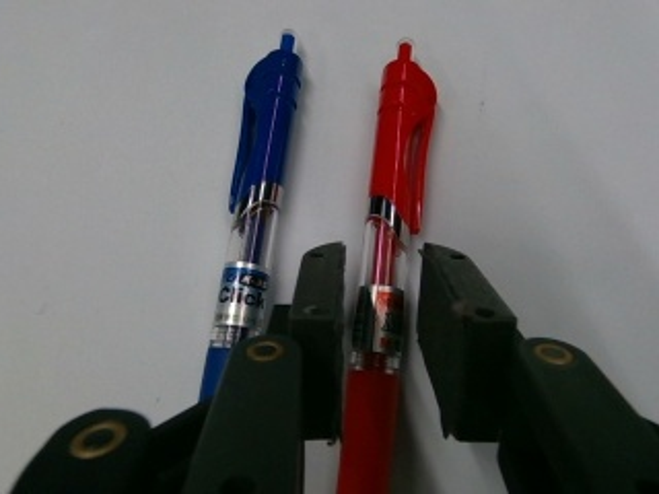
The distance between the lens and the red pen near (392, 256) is 11.0 cm.
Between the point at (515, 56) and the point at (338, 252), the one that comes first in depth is the point at (338, 252).
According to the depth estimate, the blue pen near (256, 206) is 11.6 cm from the camera.
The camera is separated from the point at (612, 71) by 13.2 cm.
